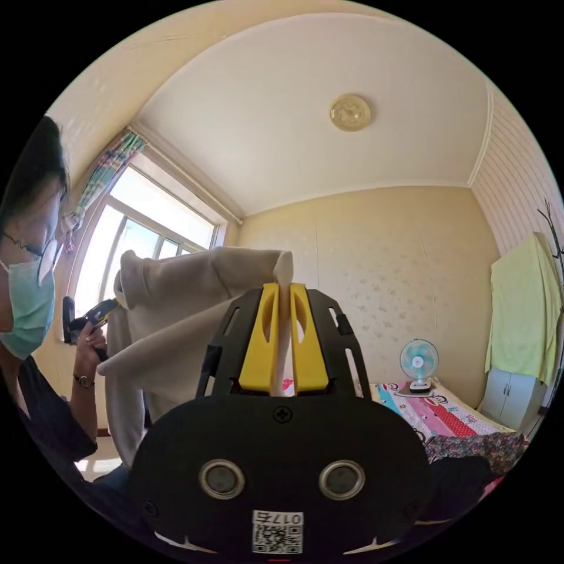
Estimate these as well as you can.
What's the depth to the spot at pixel (398, 354)? (Unit: metres) Just the number.

1.4

How much further away from here is the spot at pixel (188, 204) than the spot at pixel (417, 223)? (Unit: metres) Just the number.

0.6

Do you think the fan at (419, 361) or the spot at pixel (375, 345) is closer to the camera?

fan at (419, 361)

which of the spot at pixel (257, 188) and the spot at pixel (190, 183) does the camera see from farther away

spot at pixel (257, 188)

Tell me how far into the scene the spot at pixel (209, 227) sits, measured from the camera. (Unit: metres) Just the number.

2.7

Please determine how far apart the fan at (419, 361) and the spot at pixel (188, 204) are. (Unit: metres) Just the number.

3.6

